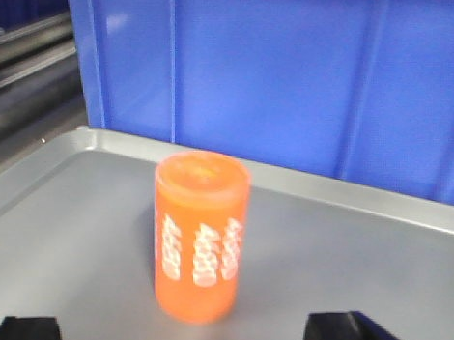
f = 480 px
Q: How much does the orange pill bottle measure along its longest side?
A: 9.1 centimeters.
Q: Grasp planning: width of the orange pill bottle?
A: 4.4 centimeters.
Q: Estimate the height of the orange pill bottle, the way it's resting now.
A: 8.3 centimeters.
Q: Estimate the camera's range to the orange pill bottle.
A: 21.6 centimeters.
